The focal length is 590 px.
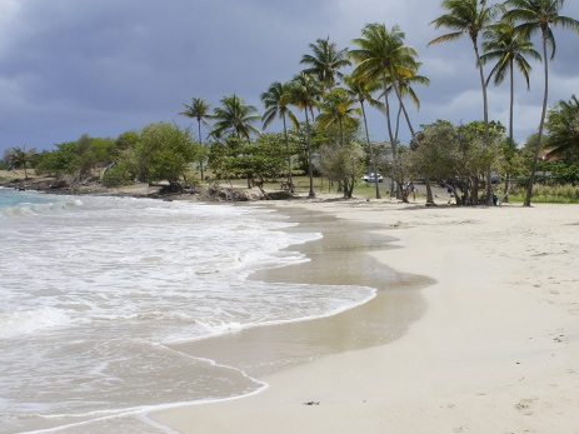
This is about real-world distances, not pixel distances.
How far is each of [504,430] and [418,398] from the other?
0.91 metres

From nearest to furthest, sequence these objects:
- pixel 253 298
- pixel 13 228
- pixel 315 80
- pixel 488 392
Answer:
1. pixel 488 392
2. pixel 253 298
3. pixel 13 228
4. pixel 315 80

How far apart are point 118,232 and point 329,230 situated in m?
7.38

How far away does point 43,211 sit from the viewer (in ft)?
115

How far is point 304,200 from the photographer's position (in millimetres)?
49418

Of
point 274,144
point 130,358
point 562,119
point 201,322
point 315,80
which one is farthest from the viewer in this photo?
point 274,144

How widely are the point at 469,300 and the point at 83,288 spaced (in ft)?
20.4

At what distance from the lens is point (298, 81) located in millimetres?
52969

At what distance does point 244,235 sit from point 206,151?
47004mm

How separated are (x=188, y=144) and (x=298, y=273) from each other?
54402 mm

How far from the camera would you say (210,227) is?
24.1 metres

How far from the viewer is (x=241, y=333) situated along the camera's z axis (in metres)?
7.21

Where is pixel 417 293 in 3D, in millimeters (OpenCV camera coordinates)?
(2043, 1220, 9310)

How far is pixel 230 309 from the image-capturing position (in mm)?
8500

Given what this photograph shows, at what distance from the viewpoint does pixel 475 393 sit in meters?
4.54

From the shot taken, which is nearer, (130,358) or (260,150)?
(130,358)

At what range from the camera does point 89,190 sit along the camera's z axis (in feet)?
263

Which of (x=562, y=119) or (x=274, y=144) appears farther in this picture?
(x=274, y=144)

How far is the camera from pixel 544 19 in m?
30.1

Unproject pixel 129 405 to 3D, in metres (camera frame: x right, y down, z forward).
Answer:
(-1.24, 1.49, 4.93)

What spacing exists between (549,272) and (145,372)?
7070mm

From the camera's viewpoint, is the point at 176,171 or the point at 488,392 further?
the point at 176,171

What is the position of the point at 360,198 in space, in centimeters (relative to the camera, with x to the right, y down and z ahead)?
(604, -157, 4941)
